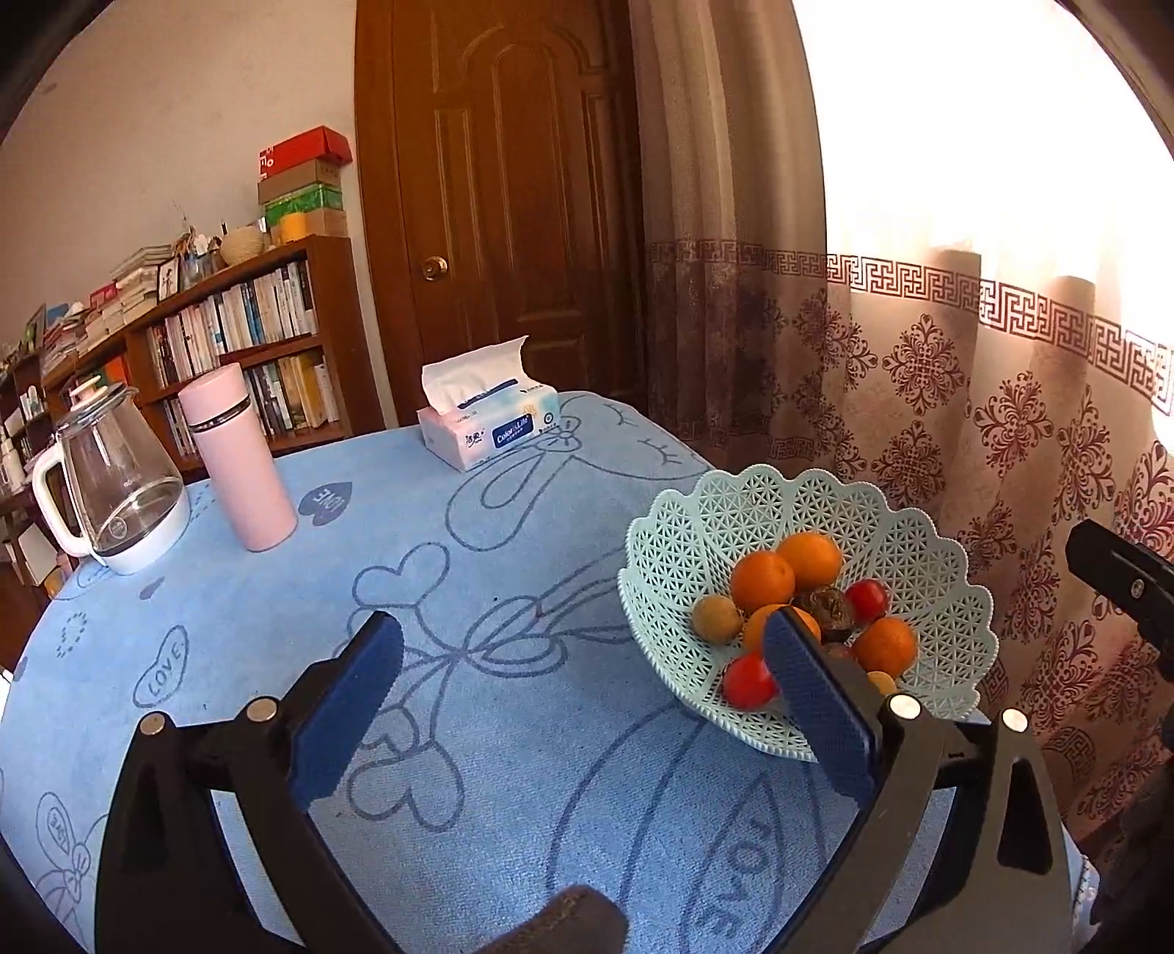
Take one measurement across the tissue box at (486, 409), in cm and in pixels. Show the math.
True span ≈ 10.7 cm
Edges: (458, 355), (507, 449)
Apparent span = √((507 − 458)² + (449 − 355)²) = 106 px
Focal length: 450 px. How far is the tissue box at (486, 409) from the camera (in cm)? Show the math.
Distance = focal length × true span ÷ apparent span = 450 × 10.7 ÷ 106 = 45.4 cm
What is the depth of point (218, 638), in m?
0.24
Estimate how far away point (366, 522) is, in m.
0.36
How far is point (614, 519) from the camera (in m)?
0.34
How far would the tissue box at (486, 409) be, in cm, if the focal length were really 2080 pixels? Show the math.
Distance = focal length × true span ÷ apparent span = 2080 × 10.7 ÷ 106 = 210.0 cm
